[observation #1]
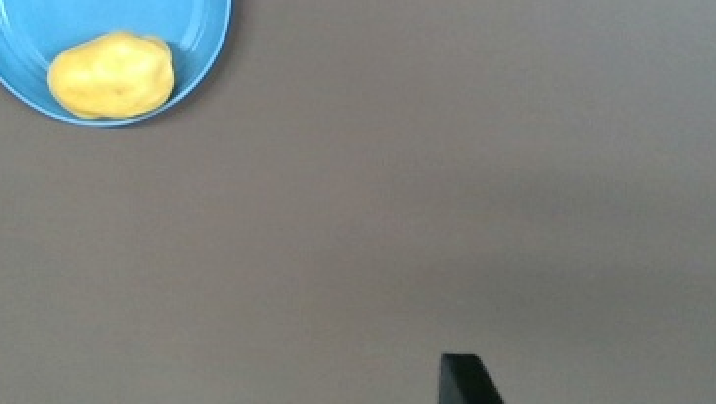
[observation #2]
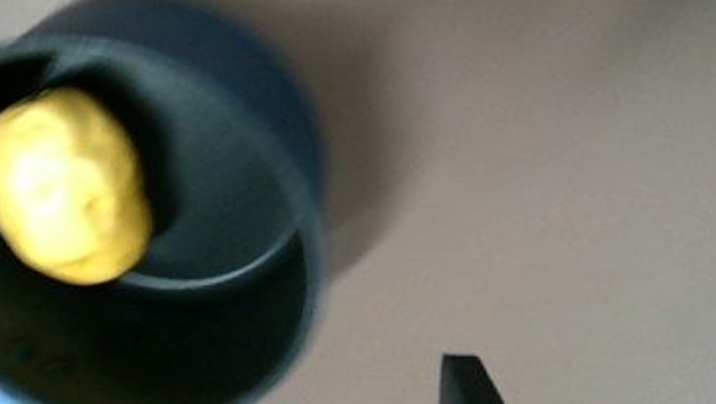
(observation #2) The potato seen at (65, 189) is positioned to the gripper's left.
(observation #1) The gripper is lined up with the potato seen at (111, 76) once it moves 0.099 m left and 0.025 m up.
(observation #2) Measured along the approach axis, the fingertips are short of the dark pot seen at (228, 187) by 0.192 m.
